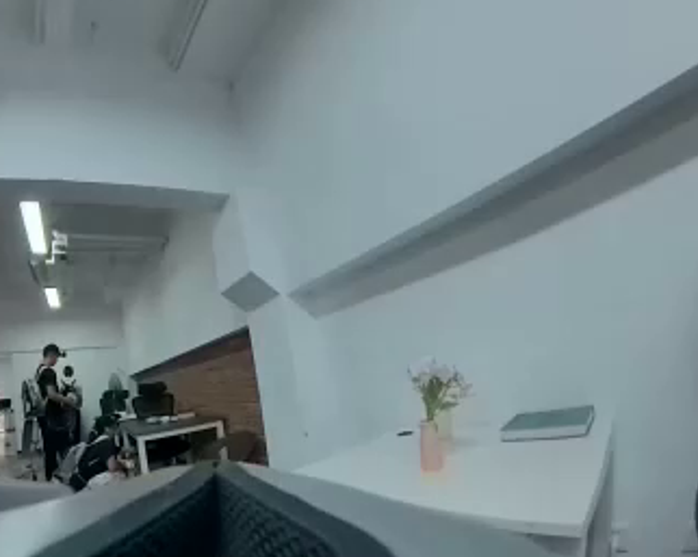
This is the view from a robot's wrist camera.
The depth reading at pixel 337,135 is 1.46 m.
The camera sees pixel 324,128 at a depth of 1.52 m.
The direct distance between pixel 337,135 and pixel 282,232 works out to 0.57 m.
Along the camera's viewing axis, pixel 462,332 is 1.25 m out.
